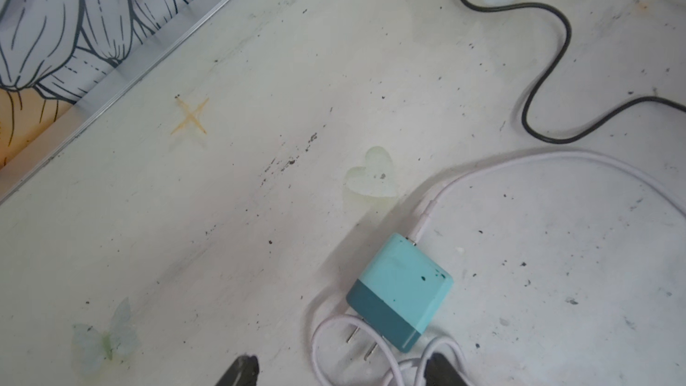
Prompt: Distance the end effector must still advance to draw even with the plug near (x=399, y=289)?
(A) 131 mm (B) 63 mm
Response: B

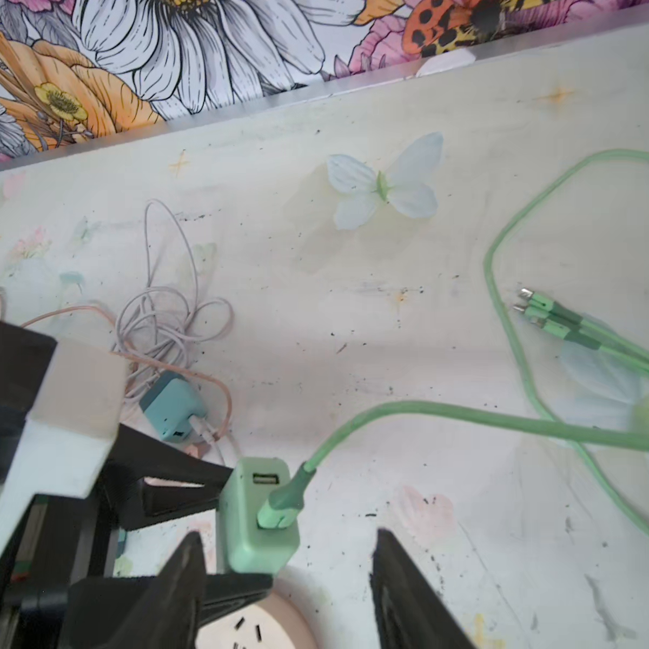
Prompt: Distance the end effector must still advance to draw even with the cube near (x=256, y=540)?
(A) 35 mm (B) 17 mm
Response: A

